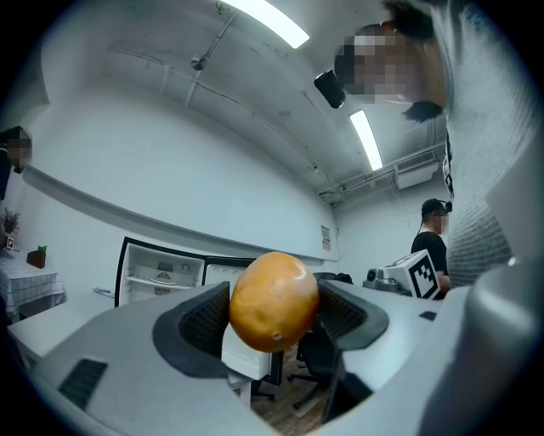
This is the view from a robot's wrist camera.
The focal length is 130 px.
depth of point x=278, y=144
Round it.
About 2.1 metres.
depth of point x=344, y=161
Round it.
About 2.4 metres.
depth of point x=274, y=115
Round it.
About 1.8 metres.
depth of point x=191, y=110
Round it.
About 1.4 metres.
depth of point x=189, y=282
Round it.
About 0.7 metres.
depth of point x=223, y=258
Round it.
About 0.5 metres.
